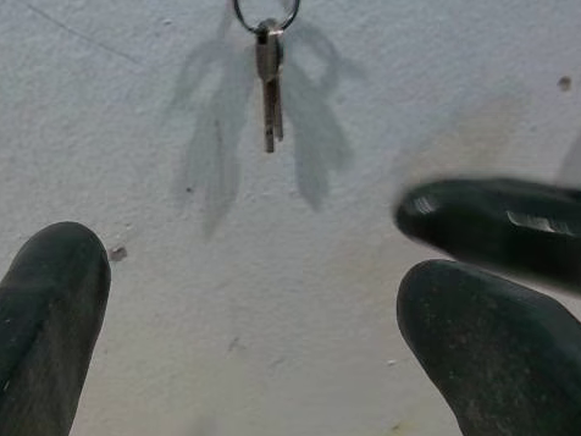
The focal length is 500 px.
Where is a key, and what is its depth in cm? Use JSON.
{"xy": [269, 33], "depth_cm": 19.2}
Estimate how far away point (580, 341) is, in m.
0.07
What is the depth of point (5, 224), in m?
0.20
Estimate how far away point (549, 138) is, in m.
0.25
